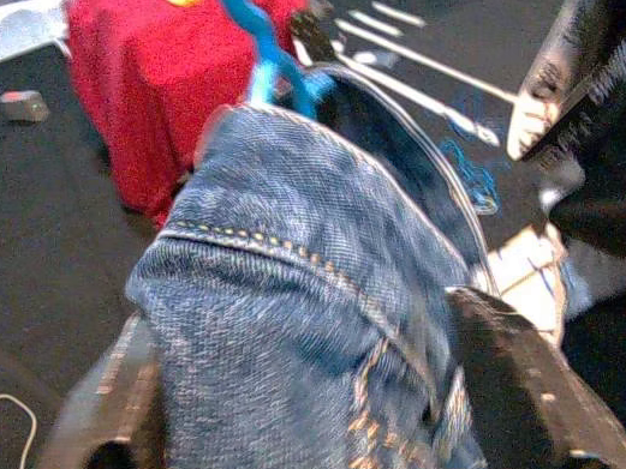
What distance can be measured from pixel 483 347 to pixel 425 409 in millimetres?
41

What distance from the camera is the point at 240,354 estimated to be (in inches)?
3.07

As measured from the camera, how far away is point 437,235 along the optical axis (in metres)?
0.15

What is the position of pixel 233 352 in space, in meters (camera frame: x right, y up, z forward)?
(-0.013, -0.019, 0.078)

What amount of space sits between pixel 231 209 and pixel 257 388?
34 mm

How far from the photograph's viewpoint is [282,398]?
0.08 m

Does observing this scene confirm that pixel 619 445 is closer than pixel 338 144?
Yes

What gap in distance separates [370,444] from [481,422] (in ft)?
0.07

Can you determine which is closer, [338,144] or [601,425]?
[601,425]

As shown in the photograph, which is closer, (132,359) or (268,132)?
(132,359)

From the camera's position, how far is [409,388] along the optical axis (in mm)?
117

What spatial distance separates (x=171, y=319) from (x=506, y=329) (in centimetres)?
5.8

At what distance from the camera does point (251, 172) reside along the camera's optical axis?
0.337 ft

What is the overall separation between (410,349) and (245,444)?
0.06 m

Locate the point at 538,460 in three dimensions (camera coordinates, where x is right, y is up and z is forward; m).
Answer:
(0.032, -0.033, 0.071)

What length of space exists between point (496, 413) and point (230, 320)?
4.8 cm

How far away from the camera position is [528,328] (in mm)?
88

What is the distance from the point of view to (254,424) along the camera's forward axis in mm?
77

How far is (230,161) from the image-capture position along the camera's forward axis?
0.346 ft

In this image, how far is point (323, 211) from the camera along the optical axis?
105 mm

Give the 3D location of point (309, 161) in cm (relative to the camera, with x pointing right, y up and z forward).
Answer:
(-0.1, 1.6, 10.9)
